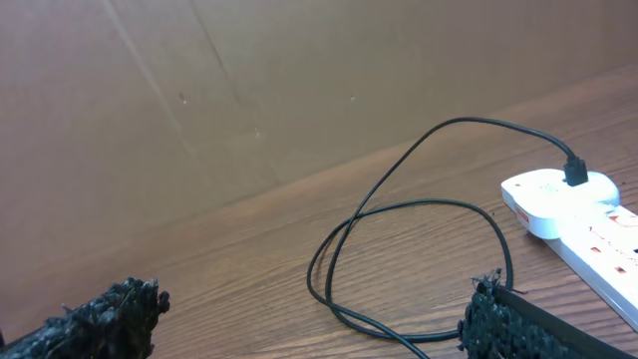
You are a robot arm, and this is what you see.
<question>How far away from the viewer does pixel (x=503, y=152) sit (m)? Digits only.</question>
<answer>0.452</answer>
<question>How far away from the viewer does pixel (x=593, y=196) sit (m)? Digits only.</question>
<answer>0.253</answer>
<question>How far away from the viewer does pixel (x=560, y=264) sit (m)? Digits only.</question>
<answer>0.274</answer>
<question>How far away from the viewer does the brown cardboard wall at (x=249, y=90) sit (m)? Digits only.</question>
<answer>0.587</answer>
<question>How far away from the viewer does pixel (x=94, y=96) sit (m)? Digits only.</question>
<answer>0.605</answer>
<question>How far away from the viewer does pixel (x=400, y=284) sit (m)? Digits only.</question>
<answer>0.324</answer>
